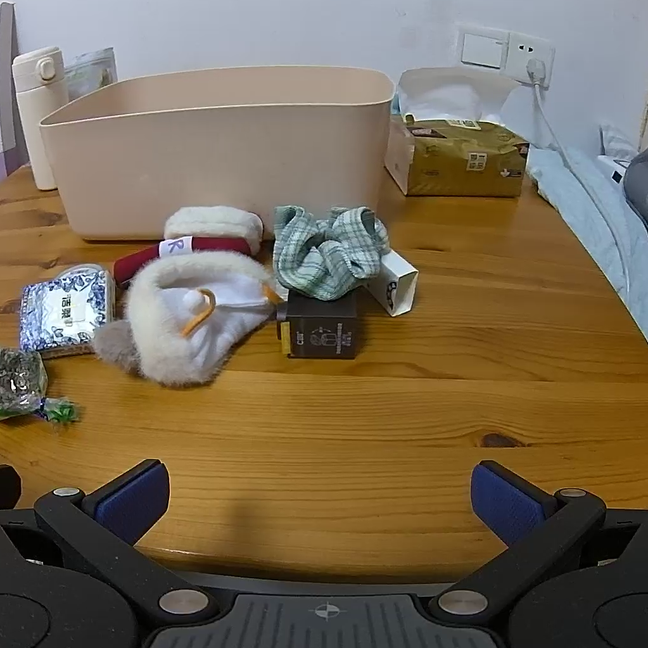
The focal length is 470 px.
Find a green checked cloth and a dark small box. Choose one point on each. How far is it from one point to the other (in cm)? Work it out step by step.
Green checked cloth: pixel (330, 252), depth ~ 25.5 cm
Dark small box: pixel (321, 328), depth ~ 25.8 cm
Gap across the image ~ 4.2 cm
Depth gap = 25.8 - 25.5 = 0.3 cm
Total distance = sqrt(gap across the image**2 + depth gap**2) = sqrt(4.2**2 + 0.3**2) = 4.2 cm
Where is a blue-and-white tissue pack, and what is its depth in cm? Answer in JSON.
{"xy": [68, 315], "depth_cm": 25.8}
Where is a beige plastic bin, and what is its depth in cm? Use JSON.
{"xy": [229, 163], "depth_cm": 31.0}
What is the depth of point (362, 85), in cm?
42.7
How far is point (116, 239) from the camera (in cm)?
36.7
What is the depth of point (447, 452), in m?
0.225
